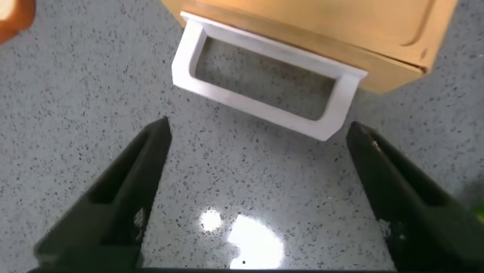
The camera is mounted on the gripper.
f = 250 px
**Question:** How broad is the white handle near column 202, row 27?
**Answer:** 0.057m

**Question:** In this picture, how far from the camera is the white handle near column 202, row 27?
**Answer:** 0.202m

